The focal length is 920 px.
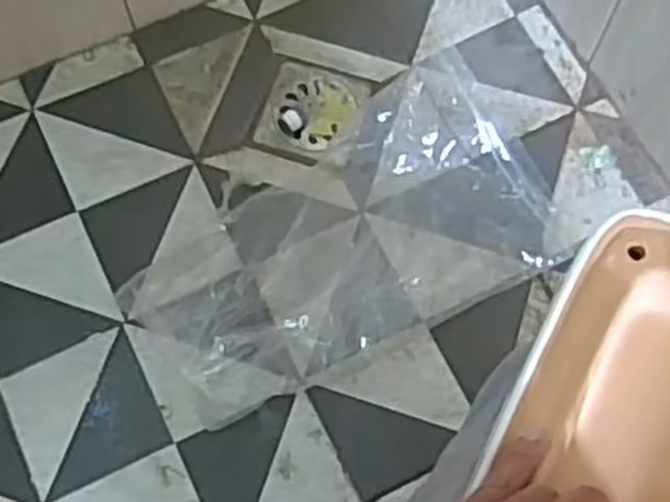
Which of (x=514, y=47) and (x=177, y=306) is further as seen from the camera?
(x=514, y=47)

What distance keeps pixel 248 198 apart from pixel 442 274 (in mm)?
204

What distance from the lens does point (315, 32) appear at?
99.7 centimetres

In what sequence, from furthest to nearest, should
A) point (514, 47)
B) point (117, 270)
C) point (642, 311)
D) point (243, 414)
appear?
1. point (514, 47)
2. point (117, 270)
3. point (243, 414)
4. point (642, 311)

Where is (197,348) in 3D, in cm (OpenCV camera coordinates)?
(-12.2, 8.7, 81.8)

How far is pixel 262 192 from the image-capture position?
90.4 centimetres

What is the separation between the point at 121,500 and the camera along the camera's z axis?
811 mm

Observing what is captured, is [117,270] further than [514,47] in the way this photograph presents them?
No

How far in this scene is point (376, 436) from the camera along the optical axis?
830 millimetres

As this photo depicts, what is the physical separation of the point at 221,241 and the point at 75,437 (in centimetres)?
22.4

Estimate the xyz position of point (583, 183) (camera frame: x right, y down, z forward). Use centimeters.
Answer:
(24.8, -6.7, 91.9)

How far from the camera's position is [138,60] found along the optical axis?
0.975 m

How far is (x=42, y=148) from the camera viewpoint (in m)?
0.937

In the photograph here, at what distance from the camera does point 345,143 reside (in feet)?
3.071

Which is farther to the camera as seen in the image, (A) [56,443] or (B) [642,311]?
(A) [56,443]

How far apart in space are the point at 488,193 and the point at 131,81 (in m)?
0.389

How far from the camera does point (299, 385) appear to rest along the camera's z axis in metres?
0.841

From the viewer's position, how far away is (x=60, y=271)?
0.889 m

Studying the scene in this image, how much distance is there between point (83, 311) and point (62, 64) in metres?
0.274

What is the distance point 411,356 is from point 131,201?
31.8cm

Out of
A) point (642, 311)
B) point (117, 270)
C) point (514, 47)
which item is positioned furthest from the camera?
point (514, 47)

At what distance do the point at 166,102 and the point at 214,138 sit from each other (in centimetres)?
6.5

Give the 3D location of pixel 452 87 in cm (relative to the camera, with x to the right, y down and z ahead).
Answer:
(11.7, -16.2, 91.2)
